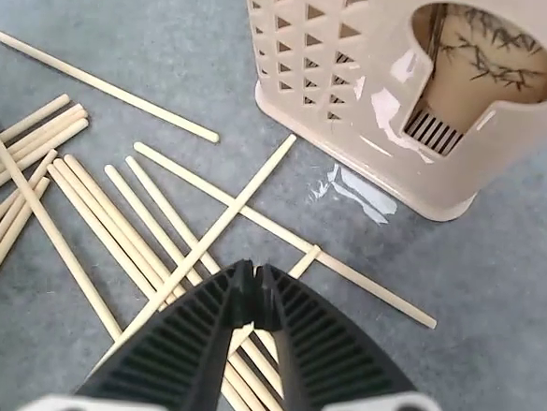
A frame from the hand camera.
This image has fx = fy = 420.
Pixel [205, 341] is at a depth of 9.7 centimeters.
From the lens, pixel [367, 89] is about 17.9 centimeters away.
As for pixel [381, 78] and pixel [21, 142], the farther away is pixel [21, 142].
In the real scene, pixel [367, 89] and pixel [241, 60] are separated by 12.3 centimeters, point to point.
